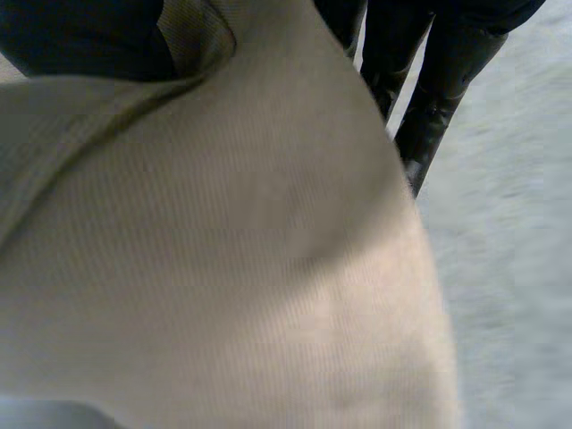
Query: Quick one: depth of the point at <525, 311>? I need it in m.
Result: It's about 0.428 m away.
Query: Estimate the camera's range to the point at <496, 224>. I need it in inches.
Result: Depth: 18.0 in.
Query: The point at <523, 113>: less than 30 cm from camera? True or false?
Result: false
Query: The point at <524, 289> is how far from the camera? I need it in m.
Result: 0.433 m or so.
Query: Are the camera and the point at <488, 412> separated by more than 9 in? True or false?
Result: true
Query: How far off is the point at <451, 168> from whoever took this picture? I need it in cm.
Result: Close to 49.3 cm.
